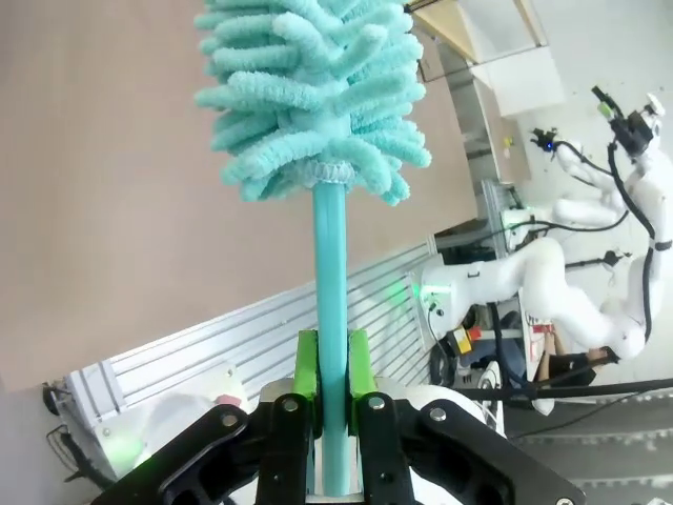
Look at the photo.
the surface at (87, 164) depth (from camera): 0.29m
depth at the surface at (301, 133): 0.10m
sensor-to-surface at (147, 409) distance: 0.43m
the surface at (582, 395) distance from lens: 0.52m
